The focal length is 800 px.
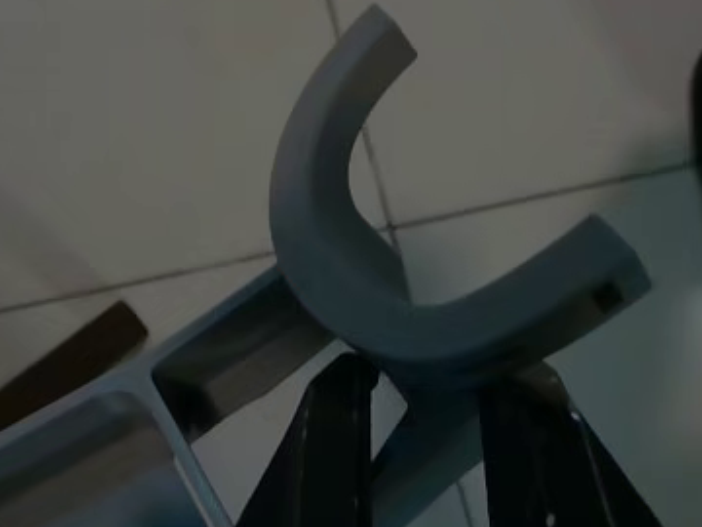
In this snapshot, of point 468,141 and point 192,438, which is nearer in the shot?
point 192,438

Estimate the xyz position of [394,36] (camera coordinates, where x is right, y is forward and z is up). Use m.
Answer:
(0.007, 0.120, 0.034)

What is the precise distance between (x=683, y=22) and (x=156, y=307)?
0.465m

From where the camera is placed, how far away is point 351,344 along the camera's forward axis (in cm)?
9.8

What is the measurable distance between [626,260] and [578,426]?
1.9cm

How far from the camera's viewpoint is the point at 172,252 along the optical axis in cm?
66.7

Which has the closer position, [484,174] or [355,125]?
[355,125]

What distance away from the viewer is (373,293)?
0.324ft

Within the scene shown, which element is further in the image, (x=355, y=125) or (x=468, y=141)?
(x=468, y=141)

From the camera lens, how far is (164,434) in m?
0.125

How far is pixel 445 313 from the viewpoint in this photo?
93mm

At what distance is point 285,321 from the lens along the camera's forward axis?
4.89 inches

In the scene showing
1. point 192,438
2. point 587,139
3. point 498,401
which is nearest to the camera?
point 498,401

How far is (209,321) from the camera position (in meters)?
0.121

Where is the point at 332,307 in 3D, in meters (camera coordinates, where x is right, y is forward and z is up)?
(-0.002, 0.101, -0.006)

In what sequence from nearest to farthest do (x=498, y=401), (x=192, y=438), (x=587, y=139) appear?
(x=498, y=401), (x=192, y=438), (x=587, y=139)

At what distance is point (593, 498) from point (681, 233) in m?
0.547

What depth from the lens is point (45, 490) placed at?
0.445 feet

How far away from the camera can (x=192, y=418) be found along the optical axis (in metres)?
0.136

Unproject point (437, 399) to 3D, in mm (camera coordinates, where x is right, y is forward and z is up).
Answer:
(11, 101, -17)

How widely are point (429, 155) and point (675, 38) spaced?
0.187m

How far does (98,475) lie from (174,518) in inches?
0.61
